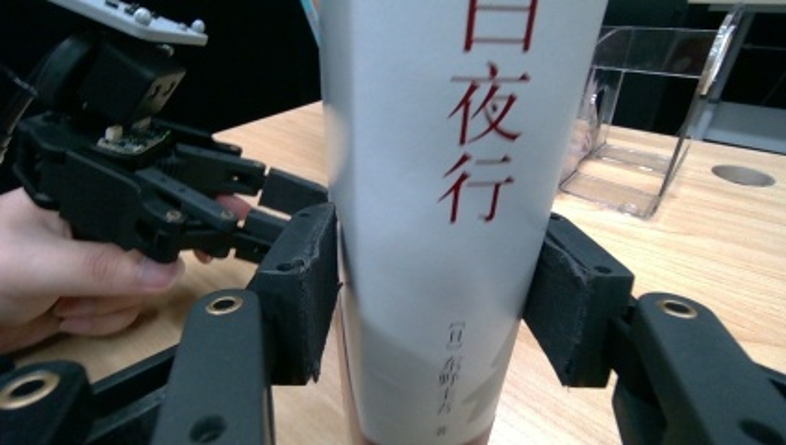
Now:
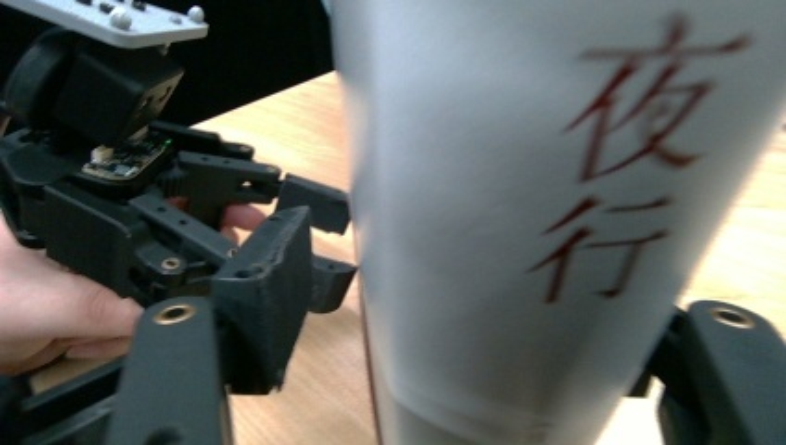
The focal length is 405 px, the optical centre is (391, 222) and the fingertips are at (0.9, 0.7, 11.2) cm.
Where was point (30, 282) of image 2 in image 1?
[40, 243]
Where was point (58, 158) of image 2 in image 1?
[76, 135]
